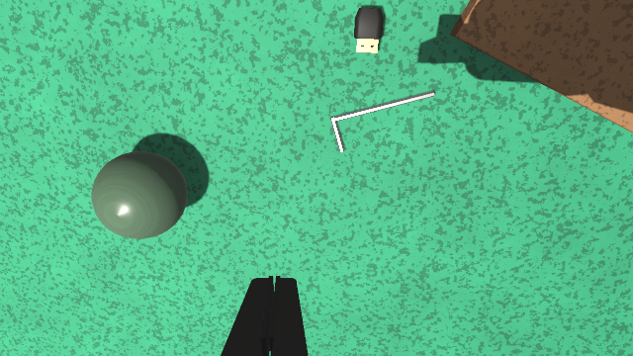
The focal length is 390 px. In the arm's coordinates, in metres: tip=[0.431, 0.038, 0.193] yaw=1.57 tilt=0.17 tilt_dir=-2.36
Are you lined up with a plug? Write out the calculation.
Plug: at (368, 29)
Spot straight below the gripper: (332, 108)
Gap right in the picture ≈ 0.023 m
Gap up in the picture ≈ 0.056 m
Picture right, in the arm's axes = (cos(yaw), sin(yaw)) = (cos(1.57), sin(1.57)) = (0.001, 1.000)
Picture up, in the arm's axes = (-sin(yaw), cos(yaw)) = (-1.000, 0.001)
Move = gap right · picture right + gap up · picture up = 0.023 · (0.001, 1.000) + 0.056 · (-1.000, 0.001) = (-0.056, 0.023) m
Target = tip + move = (0.431, 0.038) + (-0.056, 0.023) = (0.375, 0.061) m
Distance to move = √((-0.056)² + 0.023²) = 0.061 m
Lined up (within 0.02 m)? 0.061 ≥ 0.02, so no
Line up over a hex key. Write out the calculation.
Hex key: at (371, 110)
Spot straight below the gripper: (332, 108)
Gap right in the picture ≈ 0.029 m
Gap up in the picture ≈ 0.001 m
Picture right, in the arm's axes = (cos(yaw), sin(yaw)) = (cos(1.57), sin(1.57)) = (0.001, 1.000)
Picture up, in the arm's axes = (-sin(yaw), cos(yaw)) = (-1.000, 0.001)
Move = gap right · picture right + gap up · picture up = 0.029 · (0.001, 1.000) + 0.001 · (-1.000, 0.001) = (-0.001, 0.029) m
Target = tip + move = (0.431, 0.038) + (-0.001, 0.029) = (0.430, 0.067) m
Distance to move = √((-0.001)² + 0.029²) = 0.029 m
Lined up before the move (within 0.02 m)? 0.029 ≥ 0.02, so no
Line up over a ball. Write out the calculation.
Ball: at (139, 195)
Spot straight below the gripper: (332, 108)
Gap right in the picture ≈ -0.126 m
Gap up in the picture ≈ -0.049 m
Picture right, in the arm's axes = (cos(yaw), sin(yaw)) = (cos(1.57), sin(1.57)) = (0.001, 1.000)
Picture up, in the arm's axes = (-sin(yaw), cos(yaw)) = (-1.000, 0.001)
Move = gap right · picture right + gap up · picture up = -0.126 · (0.001, 1.000) + (-0.049) · (-1.000, 0.001) = (0.049, -0.126) m
Target = tip + move = (0.431, 0.038) + (0.049, -0.126) = (0.480, -0.088) m
Distance to move = √(0.049² + (-0.126)²) = 0.135 m
Lined up before the move (within 0.02 m)? 0.135 ≥ 0.02, so no
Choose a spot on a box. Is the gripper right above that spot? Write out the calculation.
Box: at (561, 47)
Spot straight below the gripper: (332, 108)
Gap right in the picture ≈ 0.140 m
Gap up in the picture ≈ 0.048 m
Picture right, in the arm's axes = (cos(yaw), sin(yaw)) = (cos(1.57), sin(1.57)) = (0.001, 1.000)
Picture up, in the arm's axes = (-sin(yaw), cos(yaw)) = (-1.000, 0.001)
Move = gap right · picture right + gap up · picture up = 0.140 · (0.001, 1.000) + 0.048 · (-1.000, 0.001) = (-0.048, 0.140) m
Target = tip + move = (0.431, 0.038) + (-0.048, 0.140) = (0.383, 0.178) m
Distance to move = √((-0.048)² + 0.140²) = 0.148 m
Lined up (within 0.02 m)? 0.148 ≥ 0.02, so no
